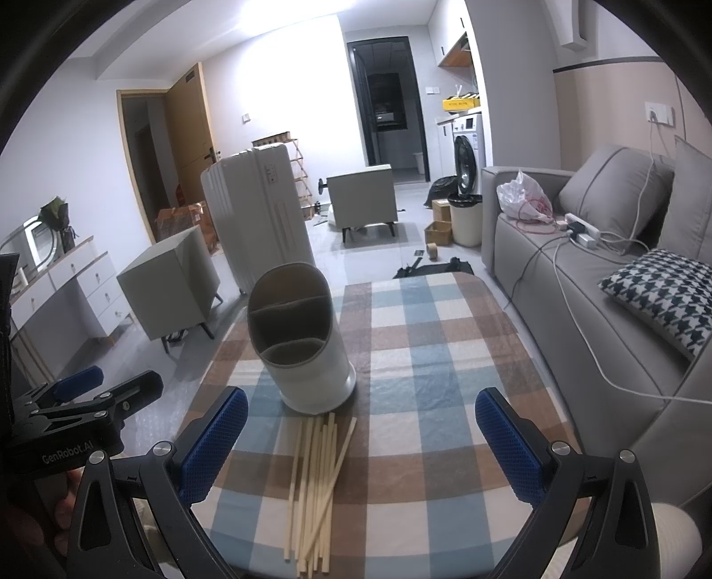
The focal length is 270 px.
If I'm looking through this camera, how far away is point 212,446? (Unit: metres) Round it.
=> Approximately 0.08 m.
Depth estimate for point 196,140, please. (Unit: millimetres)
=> The camera is 2052 mm from point 196,140.
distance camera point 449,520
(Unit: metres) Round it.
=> Somewhere near 0.21 m.
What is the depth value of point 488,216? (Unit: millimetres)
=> Looks like 1080 mm.
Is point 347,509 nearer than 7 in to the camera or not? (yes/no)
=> No.
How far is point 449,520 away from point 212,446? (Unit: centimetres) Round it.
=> Roughly 26 cm in a straight line.
